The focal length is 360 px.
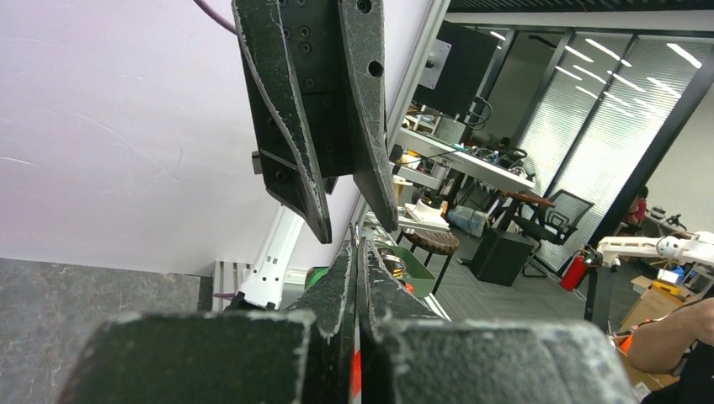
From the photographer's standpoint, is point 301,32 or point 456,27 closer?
point 301,32

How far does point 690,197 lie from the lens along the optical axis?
3.675 m

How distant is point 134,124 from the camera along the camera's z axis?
26.21 inches

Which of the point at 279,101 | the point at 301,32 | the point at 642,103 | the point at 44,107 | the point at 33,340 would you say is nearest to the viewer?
the point at 279,101

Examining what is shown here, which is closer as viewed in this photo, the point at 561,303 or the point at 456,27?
the point at 456,27

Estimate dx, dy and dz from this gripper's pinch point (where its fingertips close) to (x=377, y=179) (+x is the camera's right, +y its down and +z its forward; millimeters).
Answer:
(8, -29, 12)

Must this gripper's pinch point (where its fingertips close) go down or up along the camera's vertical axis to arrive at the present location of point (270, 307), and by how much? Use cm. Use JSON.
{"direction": "down", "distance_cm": 13.6}

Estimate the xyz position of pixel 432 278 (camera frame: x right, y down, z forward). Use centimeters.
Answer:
(18.9, 20.5, 98.9)

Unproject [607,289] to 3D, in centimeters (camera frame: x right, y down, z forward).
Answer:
(49.4, 17.4, 72.7)

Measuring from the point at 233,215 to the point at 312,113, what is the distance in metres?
0.658

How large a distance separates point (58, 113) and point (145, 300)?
14.16 inches

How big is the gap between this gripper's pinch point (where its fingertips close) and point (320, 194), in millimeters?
28

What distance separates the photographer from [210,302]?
0.721 meters

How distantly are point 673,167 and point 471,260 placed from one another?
2476 mm

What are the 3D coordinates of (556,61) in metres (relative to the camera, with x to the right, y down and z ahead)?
(2.344, -1.724, 4.375)

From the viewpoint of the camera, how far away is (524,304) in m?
3.026

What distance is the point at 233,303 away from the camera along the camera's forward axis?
1.742 ft

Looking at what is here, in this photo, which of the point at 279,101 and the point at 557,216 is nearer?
the point at 279,101

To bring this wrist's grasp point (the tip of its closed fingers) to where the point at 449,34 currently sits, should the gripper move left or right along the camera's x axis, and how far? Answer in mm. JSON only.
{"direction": "right", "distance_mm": 216}

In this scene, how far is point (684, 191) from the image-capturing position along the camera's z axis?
3.708m

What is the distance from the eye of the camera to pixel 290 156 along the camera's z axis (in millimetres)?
183

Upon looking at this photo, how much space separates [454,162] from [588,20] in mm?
4366

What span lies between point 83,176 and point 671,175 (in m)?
4.917

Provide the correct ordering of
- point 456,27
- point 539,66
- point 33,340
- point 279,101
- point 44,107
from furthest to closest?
point 539,66 > point 456,27 > point 44,107 > point 33,340 > point 279,101

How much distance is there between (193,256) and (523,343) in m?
0.881

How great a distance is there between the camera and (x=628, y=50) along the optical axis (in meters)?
3.801

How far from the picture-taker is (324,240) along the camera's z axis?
151 mm
